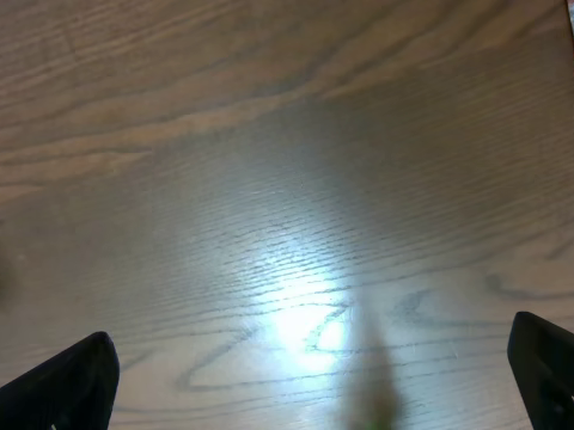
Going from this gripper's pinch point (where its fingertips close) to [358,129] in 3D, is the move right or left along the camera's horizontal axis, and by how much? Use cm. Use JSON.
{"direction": "right", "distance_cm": 5.2}

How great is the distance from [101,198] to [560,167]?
1.229ft

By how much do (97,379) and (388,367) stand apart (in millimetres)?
326

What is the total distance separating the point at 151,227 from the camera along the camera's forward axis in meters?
0.342

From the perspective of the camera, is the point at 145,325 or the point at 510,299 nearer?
the point at 510,299

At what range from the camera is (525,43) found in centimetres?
26.5

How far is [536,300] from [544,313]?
1.6cm

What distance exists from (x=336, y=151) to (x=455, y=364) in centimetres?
23.0

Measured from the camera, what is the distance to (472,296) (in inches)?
13.07

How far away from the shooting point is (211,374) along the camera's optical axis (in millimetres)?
387

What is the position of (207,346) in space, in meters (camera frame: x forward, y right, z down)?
(0.377, -0.076, 0.127)

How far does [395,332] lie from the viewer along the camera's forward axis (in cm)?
35.2

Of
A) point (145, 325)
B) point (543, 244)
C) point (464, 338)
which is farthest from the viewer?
point (145, 325)

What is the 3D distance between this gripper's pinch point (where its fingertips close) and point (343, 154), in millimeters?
228

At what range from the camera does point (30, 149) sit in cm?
33.0

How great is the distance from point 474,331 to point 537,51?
234mm

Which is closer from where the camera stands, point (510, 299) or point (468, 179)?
point (468, 179)

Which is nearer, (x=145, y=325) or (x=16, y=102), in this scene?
(x=16, y=102)

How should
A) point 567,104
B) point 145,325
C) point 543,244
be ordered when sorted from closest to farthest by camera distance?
1. point 567,104
2. point 543,244
3. point 145,325

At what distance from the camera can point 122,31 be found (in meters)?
0.292

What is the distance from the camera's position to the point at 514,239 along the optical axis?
1.022ft

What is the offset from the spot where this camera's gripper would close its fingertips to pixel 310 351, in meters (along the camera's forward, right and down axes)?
(0.272, 0.019, 0.095)

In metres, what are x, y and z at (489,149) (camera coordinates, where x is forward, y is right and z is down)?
(0.291, 0.156, -0.050)

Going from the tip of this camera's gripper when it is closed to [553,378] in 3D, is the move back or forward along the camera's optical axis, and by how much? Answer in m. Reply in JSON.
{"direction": "back", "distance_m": 0.018}

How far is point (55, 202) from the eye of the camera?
0.344 metres

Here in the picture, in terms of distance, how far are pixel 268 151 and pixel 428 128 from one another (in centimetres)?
12.5

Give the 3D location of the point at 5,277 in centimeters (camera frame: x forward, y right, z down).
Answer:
(37.4, -26.6, 5.9)
